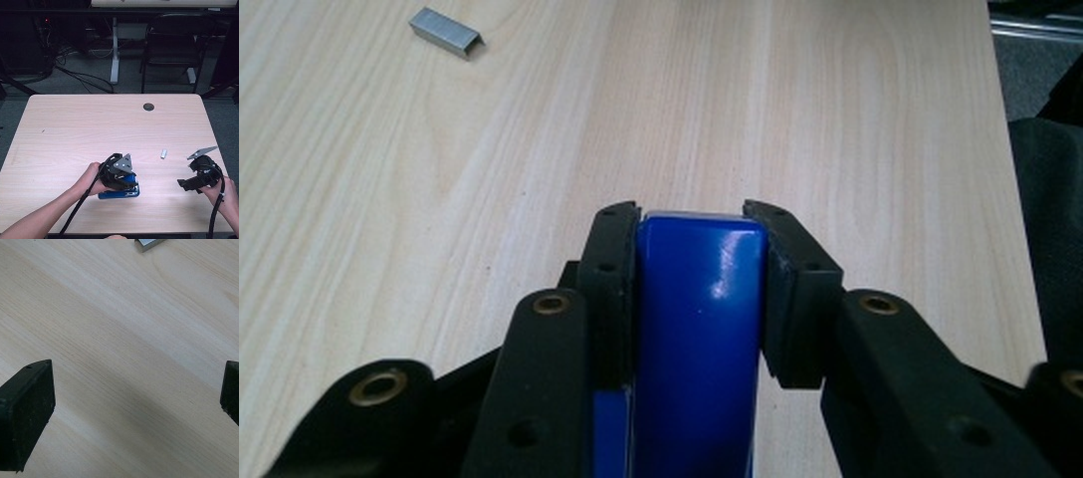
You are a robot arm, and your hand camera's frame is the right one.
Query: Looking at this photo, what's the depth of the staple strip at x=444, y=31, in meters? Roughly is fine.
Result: 0.21
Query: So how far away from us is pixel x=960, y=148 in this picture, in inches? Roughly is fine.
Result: 7
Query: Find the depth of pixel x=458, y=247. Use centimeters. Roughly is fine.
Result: 18
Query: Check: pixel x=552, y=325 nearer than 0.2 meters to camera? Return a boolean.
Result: True
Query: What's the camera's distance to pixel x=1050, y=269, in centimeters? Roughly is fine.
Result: 19
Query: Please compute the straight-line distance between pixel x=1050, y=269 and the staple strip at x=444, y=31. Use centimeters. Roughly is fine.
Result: 30
